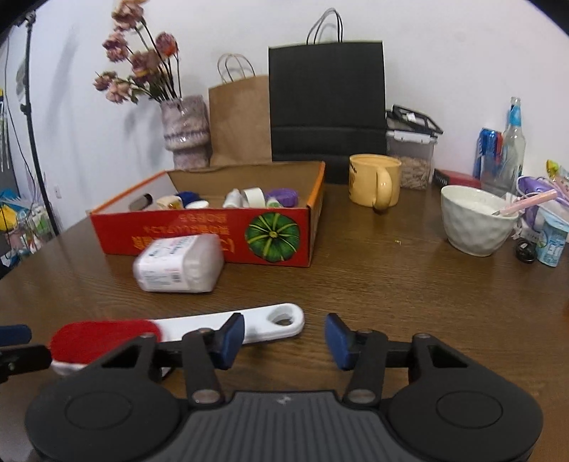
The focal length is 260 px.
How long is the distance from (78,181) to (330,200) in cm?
136.3

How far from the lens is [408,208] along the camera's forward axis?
422 mm

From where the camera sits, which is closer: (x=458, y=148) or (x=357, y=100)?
(x=357, y=100)

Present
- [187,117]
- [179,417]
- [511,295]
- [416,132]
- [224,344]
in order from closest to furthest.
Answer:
[179,417] → [224,344] → [511,295] → [416,132] → [187,117]

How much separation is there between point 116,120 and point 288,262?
0.998 m

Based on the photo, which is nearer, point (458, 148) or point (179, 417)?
point (179, 417)

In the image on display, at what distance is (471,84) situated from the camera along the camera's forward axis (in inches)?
15.99

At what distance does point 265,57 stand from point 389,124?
36.9 cm

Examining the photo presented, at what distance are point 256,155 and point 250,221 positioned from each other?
1.332ft

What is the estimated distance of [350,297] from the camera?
0.793 ft

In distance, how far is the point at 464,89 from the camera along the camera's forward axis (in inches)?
16.54

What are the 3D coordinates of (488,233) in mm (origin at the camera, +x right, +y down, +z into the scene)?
(241, -28, 247)

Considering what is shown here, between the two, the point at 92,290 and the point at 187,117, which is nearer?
the point at 92,290

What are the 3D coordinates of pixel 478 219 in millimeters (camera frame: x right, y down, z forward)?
(223, -43, 245)

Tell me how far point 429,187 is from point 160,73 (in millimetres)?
723

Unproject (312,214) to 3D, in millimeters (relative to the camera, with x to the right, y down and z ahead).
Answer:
(26, -43, 263)

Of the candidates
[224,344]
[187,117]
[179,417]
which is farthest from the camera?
[187,117]

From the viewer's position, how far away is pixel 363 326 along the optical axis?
0.210 m

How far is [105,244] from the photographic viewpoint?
0.334 meters

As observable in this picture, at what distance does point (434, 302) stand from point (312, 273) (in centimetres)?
13.1

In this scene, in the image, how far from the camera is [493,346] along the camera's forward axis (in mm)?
167

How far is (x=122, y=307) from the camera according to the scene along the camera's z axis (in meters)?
0.241

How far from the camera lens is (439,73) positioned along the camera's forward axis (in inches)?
16.79
